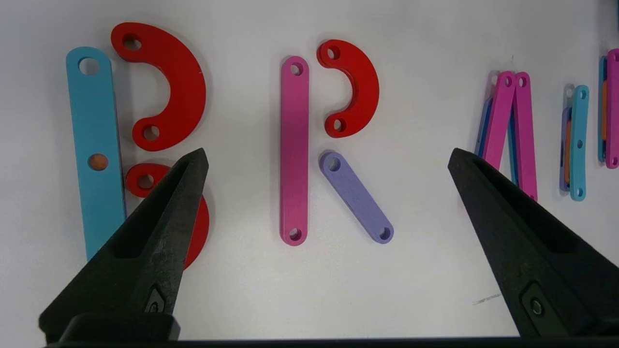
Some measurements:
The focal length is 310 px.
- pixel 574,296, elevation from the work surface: 0.171 m
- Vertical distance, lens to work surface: 0.209 m
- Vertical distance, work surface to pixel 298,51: 0.000 m
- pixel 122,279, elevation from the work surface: 0.134 m
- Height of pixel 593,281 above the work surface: 0.171 m
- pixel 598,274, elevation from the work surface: 0.170 m
